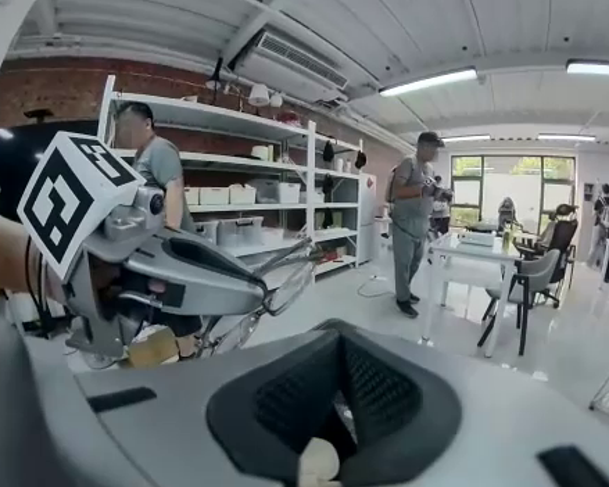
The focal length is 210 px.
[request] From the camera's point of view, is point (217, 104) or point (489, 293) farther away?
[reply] Point (217, 104) is more distant.
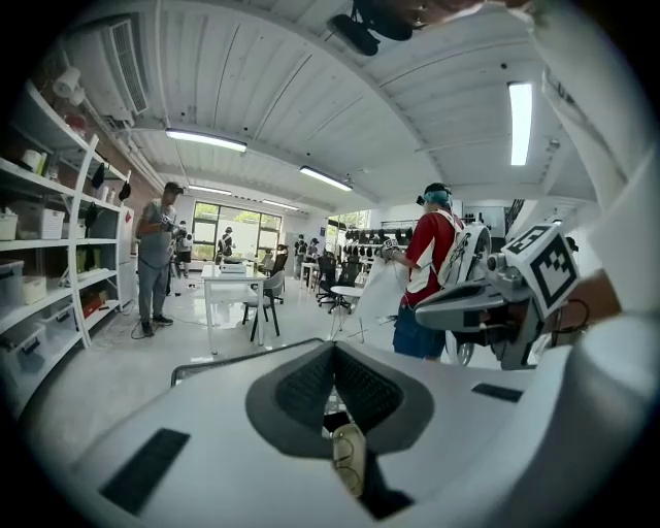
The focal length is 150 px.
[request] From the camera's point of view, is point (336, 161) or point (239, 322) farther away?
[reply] Point (336, 161) is more distant.
